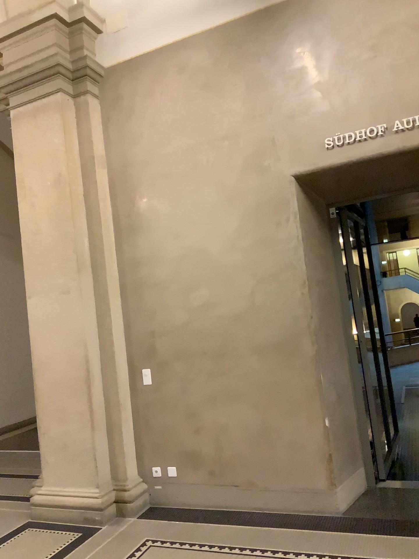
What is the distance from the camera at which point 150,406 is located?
170 inches

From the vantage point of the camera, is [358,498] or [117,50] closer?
[358,498]

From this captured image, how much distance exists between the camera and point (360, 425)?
4207mm

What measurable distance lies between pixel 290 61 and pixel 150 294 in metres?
2.38

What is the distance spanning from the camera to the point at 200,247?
13.7 ft

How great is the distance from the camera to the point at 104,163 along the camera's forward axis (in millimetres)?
4559

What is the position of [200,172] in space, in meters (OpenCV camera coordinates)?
(-0.07, -0.91, 4.20)

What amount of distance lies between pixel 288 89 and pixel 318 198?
0.96 m

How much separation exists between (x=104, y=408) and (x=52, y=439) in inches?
23.3

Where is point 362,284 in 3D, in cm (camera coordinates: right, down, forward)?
(146, 10, 441)

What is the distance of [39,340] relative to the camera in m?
4.38

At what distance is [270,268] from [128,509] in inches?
97.4

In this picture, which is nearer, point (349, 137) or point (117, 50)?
point (349, 137)

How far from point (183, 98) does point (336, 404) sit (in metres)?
3.07

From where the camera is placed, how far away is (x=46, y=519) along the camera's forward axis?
13.4 feet

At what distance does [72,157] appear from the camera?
446cm

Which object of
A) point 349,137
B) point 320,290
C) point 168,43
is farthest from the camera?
point 168,43

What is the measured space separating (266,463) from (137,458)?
1.23 m

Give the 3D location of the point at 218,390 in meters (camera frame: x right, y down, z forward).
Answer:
(0.09, 1.03, 4.07)

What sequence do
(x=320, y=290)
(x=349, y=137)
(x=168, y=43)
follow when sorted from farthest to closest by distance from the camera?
(x=168, y=43) > (x=320, y=290) > (x=349, y=137)

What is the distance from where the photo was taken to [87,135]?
4.52 meters

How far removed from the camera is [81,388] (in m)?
4.23

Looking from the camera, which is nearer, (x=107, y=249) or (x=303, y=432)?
(x=303, y=432)
